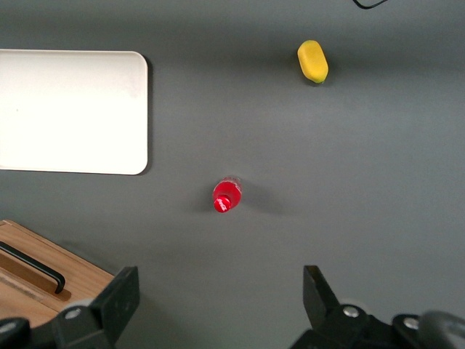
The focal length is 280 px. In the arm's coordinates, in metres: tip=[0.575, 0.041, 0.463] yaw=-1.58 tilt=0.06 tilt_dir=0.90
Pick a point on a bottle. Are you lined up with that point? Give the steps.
Bottle: at (226, 196)
Going straight down, the gripper lands at: (242, 178)
Error right in the image ≈ -0.022 m
Error up in the image ≈ -0.010 m
Image right, in the arm's axes = (cos(yaw), sin(yaw)) = (cos(-1.58), sin(-1.58)) = (-0.009, -1.000)
Image up, in the arm's axes = (-sin(yaw), cos(yaw)) = (1.000, -0.009)
Move = error right * image right + error up * image up = -0.022 * (-0.009, -1.000) + (-0.010) * (1.000, -0.009) = (-0.010, 0.022) m
Target = tip + move = (0.575, 0.041) + (-0.010, 0.022) = (0.565, 0.063) m
Distance to move = sqrt((-0.010)^2 + 0.022^2) = 0.024 m
Lined up (within 0.02 m)? 0.024 >= 0.02, so no
